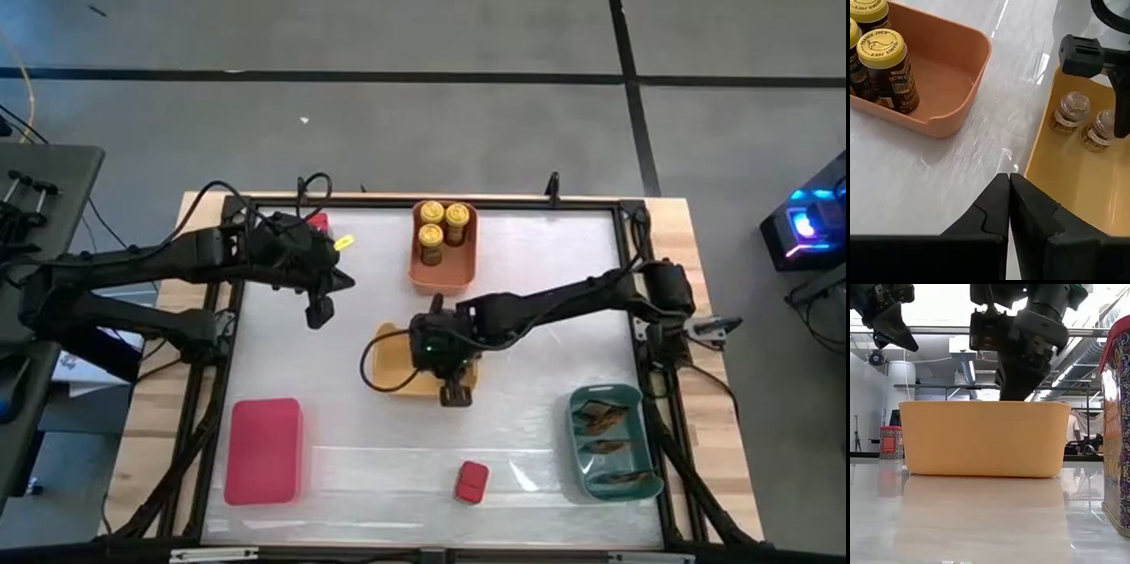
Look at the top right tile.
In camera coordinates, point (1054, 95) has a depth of 34 cm.
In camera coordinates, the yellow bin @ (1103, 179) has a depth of 34 cm.
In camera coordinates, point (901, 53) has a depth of 26 cm.
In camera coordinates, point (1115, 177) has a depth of 34 cm.
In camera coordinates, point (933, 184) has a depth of 31 cm.
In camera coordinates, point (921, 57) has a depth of 39 cm.
